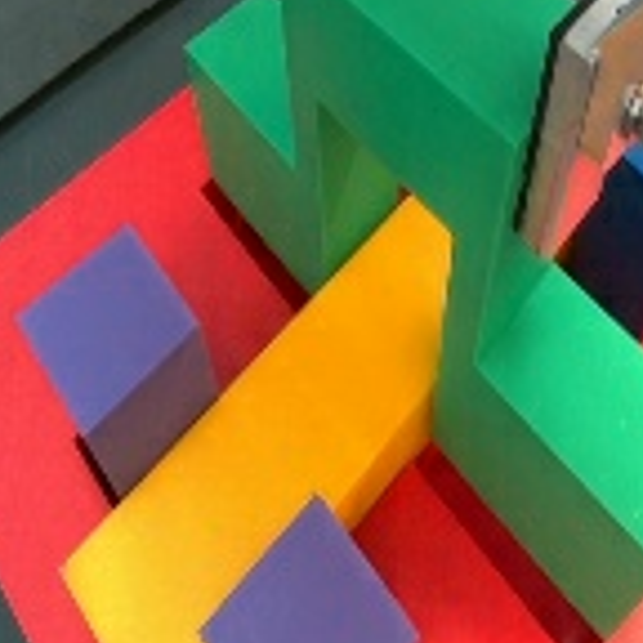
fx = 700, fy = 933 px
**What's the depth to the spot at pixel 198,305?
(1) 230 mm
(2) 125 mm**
(1)

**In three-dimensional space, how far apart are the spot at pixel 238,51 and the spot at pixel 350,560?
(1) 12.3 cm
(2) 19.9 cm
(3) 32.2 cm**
(1)

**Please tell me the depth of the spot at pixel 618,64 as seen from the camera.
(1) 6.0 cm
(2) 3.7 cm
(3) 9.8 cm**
(3)

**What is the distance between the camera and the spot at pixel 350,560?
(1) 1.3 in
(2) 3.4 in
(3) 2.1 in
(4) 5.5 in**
(4)

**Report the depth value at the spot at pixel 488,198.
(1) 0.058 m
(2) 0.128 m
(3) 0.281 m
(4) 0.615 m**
(2)

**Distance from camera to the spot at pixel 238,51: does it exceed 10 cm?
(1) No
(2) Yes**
(2)

